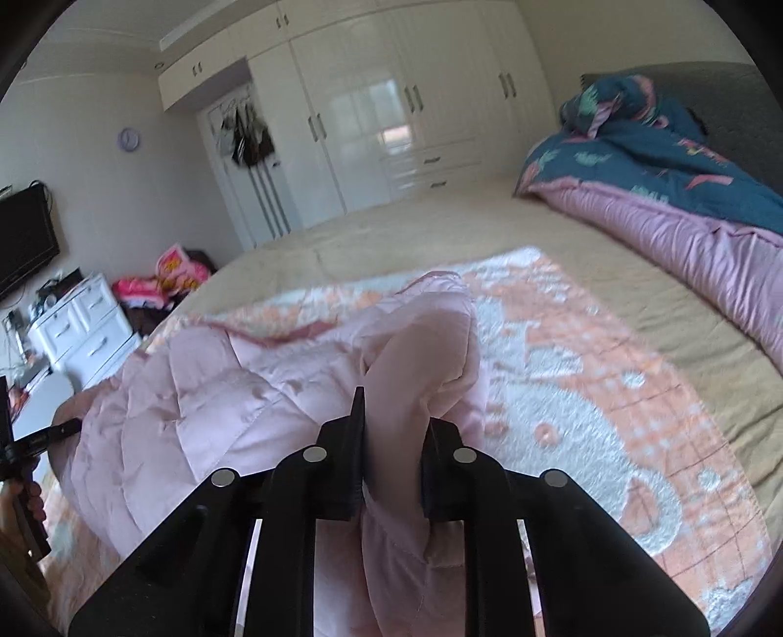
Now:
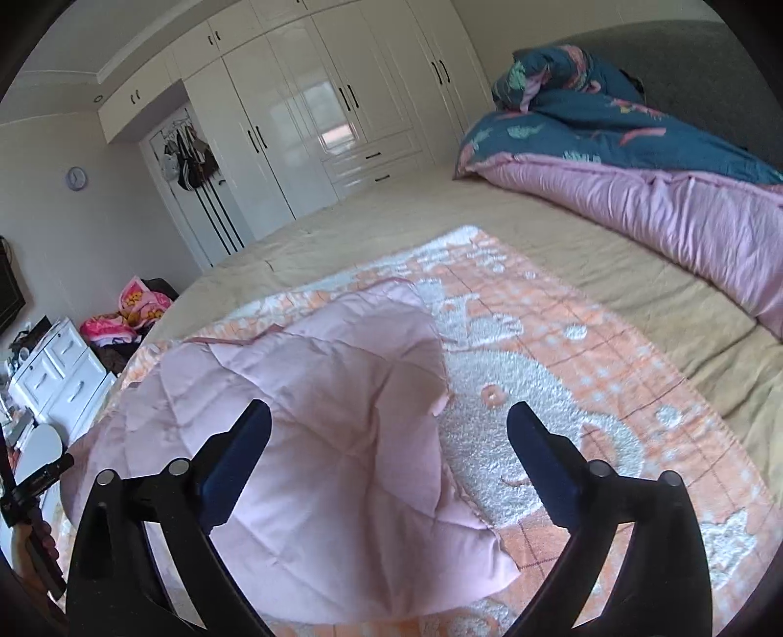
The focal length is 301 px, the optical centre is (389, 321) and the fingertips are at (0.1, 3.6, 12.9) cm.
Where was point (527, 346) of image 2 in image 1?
[586, 387]
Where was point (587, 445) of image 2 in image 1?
[633, 500]
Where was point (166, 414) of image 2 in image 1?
[170, 405]
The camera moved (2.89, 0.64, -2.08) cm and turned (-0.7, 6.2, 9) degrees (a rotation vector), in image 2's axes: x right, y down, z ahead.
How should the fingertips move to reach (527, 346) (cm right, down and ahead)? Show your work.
Match in image 1: (586, 387)
Lens distortion: too large to triangulate
Depth ≈ 27.4 cm
Right of the camera ≈ 13.6 cm
Down from the camera ≈ 2.5 cm
Offset = (right, down, depth) − fingertips = (13.6, 2.5, 27.4) − (0.1, 3.6, 12.9) = (13.5, -1.1, 14.5) cm
If I closed now, would that point be between the fingertips? no
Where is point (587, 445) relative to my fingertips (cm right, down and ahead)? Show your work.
Match in image 1: (633, 500)
Lens distortion: too large to triangulate
Depth ≈ 16.9 cm
Right of the camera ≈ 14.3 cm
Down from the camera ≈ 8.9 cm
Offset = (right, down, depth) − fingertips = (14.3, 8.9, 16.9) − (0.1, 3.6, 12.9) = (14.2, 5.3, 4.0) cm
If I closed now, would that point be between the fingertips? no
